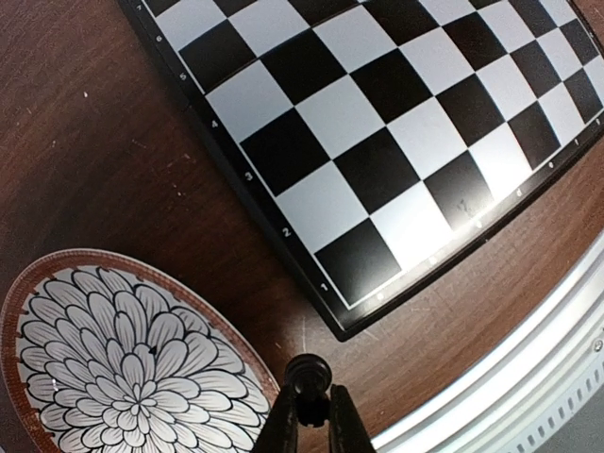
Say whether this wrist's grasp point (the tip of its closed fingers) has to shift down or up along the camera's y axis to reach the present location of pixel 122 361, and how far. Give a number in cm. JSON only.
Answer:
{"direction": "down", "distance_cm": 2.3}

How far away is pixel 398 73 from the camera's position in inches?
5.51

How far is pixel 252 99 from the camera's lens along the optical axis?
142mm

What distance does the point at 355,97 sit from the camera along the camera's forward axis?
5.57 inches

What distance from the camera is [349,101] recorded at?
0.465 feet

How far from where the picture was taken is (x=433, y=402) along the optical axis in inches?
6.80

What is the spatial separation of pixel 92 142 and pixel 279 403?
0.592 ft

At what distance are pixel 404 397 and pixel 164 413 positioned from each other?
0.149 m

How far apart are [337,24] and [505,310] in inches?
7.50

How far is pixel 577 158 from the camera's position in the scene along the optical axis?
0.472ft

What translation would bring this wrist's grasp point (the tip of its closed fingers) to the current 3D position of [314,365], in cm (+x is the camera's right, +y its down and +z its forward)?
(0.0, -0.8, 1.1)

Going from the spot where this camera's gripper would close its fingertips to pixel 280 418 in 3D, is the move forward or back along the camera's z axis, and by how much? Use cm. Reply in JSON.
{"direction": "back", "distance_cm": 2.0}

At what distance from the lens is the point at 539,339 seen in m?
0.169

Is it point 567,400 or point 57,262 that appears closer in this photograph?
point 57,262

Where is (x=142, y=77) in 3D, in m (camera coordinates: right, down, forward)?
(-0.100, -0.094, 0.155)

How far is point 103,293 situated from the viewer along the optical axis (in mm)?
150

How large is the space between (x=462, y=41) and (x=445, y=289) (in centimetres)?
13.9

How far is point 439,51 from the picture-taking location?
139 millimetres

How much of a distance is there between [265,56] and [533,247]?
190 millimetres

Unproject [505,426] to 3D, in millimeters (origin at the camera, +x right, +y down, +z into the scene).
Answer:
(142, 138, 173)

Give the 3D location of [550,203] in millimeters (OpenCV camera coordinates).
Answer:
(153, -21, 163)

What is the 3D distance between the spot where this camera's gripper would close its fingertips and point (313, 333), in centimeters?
7.5

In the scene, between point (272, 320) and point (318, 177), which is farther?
point (272, 320)

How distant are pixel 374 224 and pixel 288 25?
110mm
